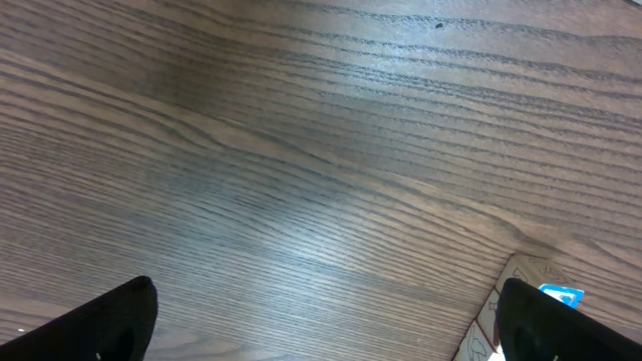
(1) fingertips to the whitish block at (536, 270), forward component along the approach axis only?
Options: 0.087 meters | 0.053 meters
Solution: 0.087 meters
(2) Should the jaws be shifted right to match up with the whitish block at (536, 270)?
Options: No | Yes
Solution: Yes
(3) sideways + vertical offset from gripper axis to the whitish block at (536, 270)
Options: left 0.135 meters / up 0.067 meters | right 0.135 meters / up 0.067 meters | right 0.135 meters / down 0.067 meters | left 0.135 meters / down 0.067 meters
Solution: right 0.135 meters / down 0.067 meters
